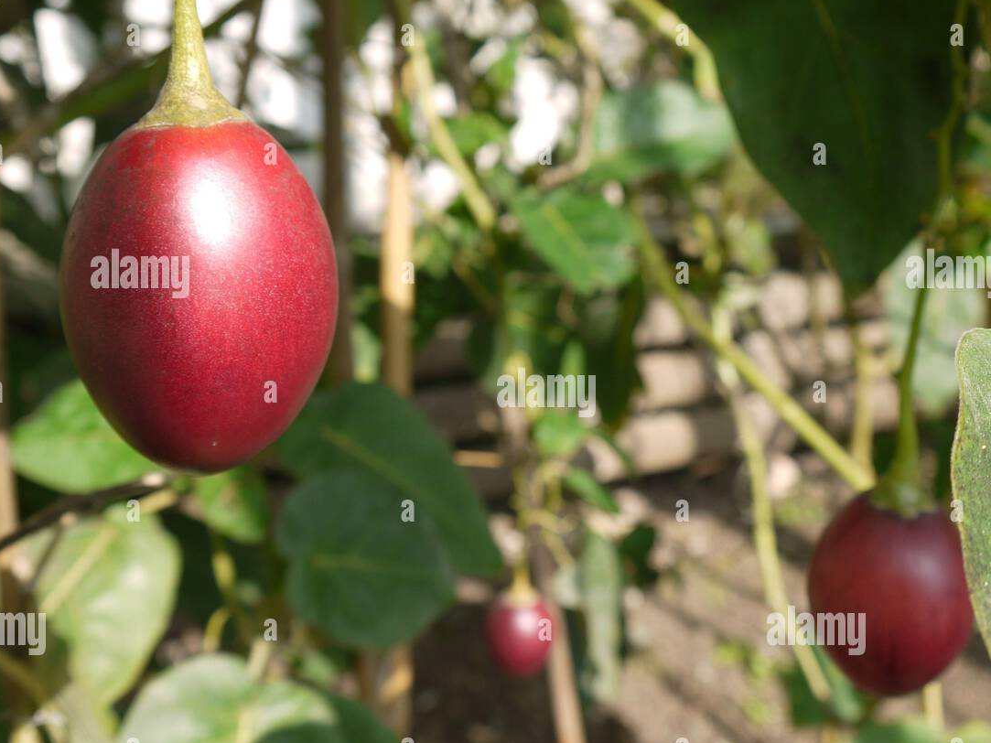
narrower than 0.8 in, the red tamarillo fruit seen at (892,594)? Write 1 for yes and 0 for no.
0
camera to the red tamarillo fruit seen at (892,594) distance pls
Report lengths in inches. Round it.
17 in
